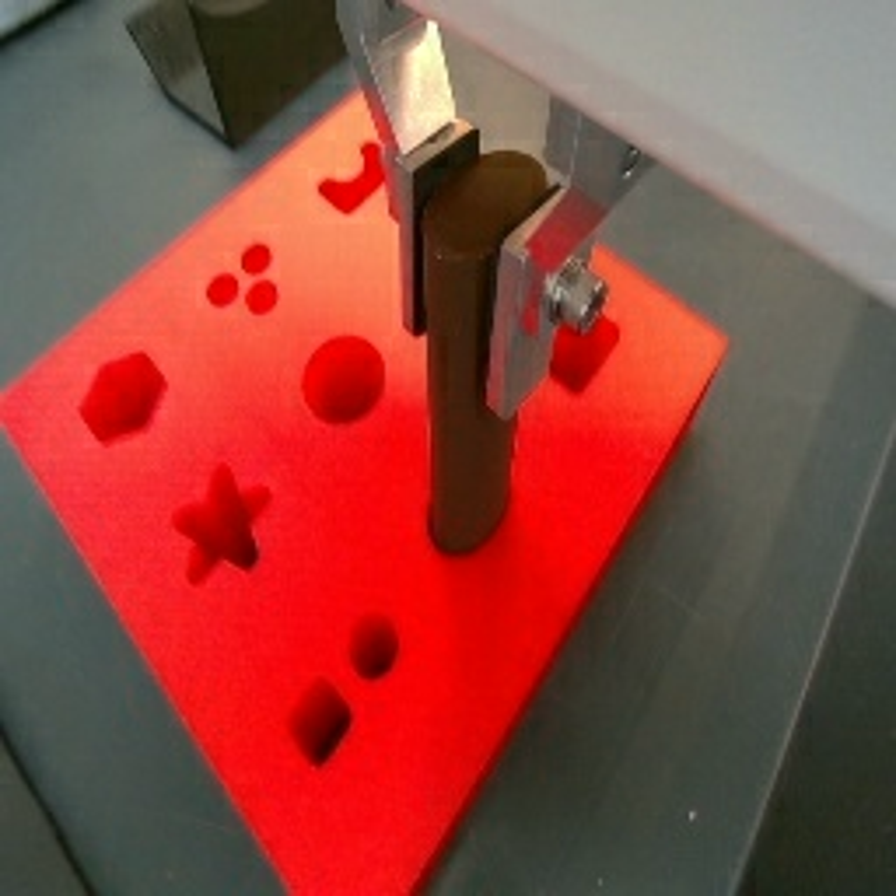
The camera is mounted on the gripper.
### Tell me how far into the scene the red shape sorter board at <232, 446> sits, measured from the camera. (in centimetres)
From where the picture was taken, the red shape sorter board at <232, 446> is about 22.3 cm away.

